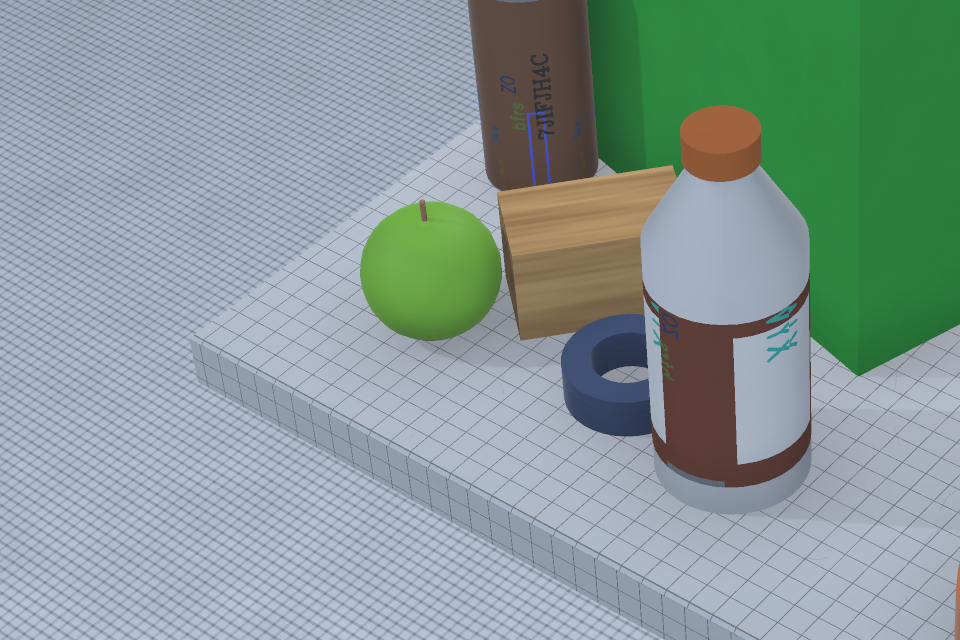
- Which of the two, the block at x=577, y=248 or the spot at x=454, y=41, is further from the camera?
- the spot at x=454, y=41
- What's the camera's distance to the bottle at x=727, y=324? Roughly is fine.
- 101 centimeters
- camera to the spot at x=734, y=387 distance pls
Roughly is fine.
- 103 centimeters
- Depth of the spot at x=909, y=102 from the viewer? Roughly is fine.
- 106 centimeters
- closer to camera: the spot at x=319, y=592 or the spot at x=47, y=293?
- the spot at x=319, y=592
